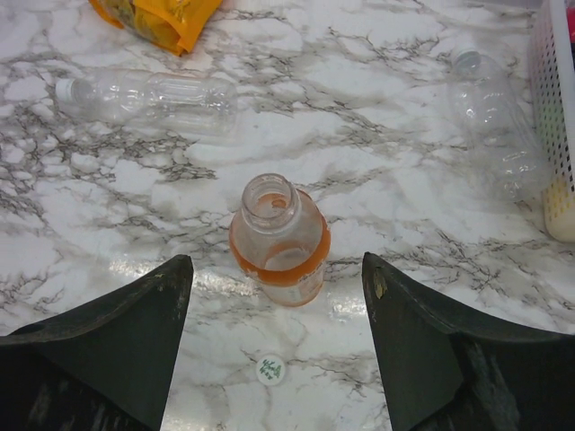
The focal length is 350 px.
The object referred to as the bottle near 119,96 is roughly 21.0 cm long.
The tiny white round cap near 270,367 measures 2.9 cm across.
